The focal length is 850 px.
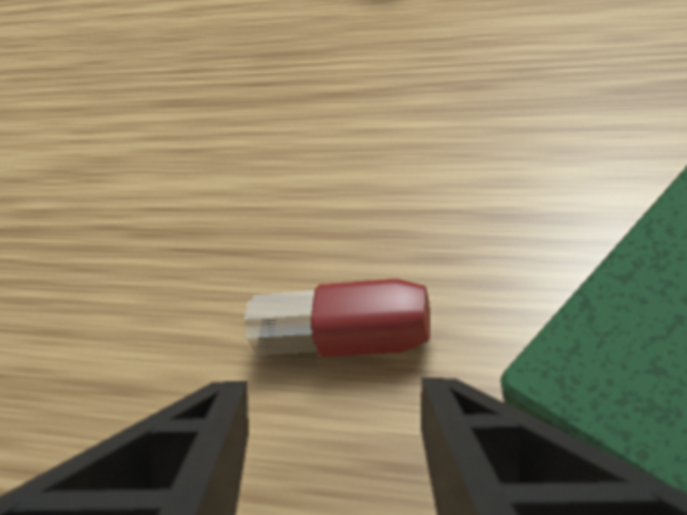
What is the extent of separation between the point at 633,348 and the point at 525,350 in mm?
16

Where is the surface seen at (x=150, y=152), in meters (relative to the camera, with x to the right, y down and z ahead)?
(-0.056, -0.030, 0.246)

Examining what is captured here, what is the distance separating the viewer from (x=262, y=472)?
0.169m

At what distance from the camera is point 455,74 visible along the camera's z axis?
239 mm

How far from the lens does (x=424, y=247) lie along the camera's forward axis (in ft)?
0.653

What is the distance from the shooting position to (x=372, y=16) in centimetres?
26.8

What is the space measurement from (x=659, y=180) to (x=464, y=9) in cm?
9.3

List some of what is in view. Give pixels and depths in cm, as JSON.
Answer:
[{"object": "plug", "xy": [340, 320], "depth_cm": 17.4}]

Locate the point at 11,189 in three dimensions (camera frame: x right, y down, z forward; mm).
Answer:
(-98, -20, 250)

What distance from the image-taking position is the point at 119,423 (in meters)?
0.185

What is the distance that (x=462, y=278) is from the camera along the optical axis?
19.0 centimetres

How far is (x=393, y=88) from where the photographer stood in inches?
9.50

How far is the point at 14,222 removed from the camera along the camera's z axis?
239 mm
